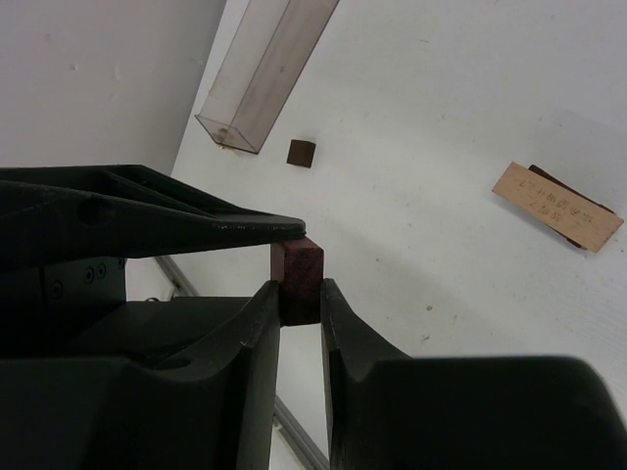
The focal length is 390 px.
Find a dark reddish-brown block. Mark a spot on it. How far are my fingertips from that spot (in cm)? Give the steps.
Where the fingertips would meet: pixel (301, 288), depth ≈ 14.9 cm
Dark reddish-brown block: pixel (297, 261), depth ≈ 14.0 cm
Forward = object depth - fingertip depth = 14.0 - 14.9 = -0.9 cm
Right of the fingertips ≈ -0.1 cm
Down from the fingertips ≈ -1.1 cm
Straight-line distance = √(forward² + right² + down²) = √((-0.9)² + (-0.1)² + (-1.1)²) = 1.4 cm
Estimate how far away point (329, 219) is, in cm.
43.2
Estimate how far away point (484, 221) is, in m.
0.316
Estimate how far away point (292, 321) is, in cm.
14.3
